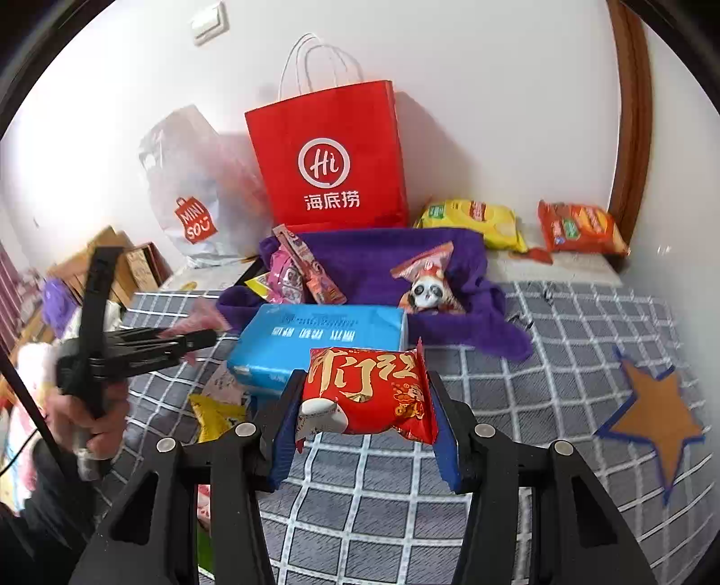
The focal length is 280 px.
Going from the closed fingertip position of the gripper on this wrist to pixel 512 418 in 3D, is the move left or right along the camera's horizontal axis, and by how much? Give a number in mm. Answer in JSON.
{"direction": "right", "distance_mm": 126}

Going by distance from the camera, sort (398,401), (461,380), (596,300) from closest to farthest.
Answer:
(398,401)
(461,380)
(596,300)

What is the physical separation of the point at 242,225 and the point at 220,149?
0.154m

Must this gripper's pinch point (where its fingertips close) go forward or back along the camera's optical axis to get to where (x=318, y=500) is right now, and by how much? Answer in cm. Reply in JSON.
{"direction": "forward", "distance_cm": 4.5}

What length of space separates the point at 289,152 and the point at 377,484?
1.464ft

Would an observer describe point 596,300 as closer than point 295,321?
No

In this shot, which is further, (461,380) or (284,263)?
(284,263)

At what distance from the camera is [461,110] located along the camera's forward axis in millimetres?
371

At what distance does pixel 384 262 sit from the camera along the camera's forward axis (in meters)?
0.413

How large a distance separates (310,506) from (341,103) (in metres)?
0.459

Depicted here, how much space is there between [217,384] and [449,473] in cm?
26.1

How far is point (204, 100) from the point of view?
15.22 inches

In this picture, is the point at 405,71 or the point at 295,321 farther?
the point at 405,71

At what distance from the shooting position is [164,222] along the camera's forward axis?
46.1 centimetres

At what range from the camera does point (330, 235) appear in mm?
455

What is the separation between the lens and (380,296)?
351mm

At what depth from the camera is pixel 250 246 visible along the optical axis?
1.615 ft

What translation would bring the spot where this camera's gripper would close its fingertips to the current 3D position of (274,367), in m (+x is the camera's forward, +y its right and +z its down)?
(0.090, -0.078, 0.014)

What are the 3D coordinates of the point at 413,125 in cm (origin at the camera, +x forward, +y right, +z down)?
(40.8, 8.2, -31.7)

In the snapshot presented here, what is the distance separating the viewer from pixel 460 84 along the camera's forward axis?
1.104 ft

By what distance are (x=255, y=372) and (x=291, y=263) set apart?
0.502 ft

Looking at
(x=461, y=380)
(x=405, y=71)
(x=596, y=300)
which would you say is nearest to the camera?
(x=461, y=380)

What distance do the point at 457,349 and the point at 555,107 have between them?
0.471 meters

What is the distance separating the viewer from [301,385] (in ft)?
0.349

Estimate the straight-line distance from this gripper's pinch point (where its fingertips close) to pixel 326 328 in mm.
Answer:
118

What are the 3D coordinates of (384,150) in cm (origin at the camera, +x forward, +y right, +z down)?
(35.3, 2.5, -22.3)

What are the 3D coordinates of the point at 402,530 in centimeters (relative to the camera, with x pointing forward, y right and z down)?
(14.8, 2.5, 15.7)
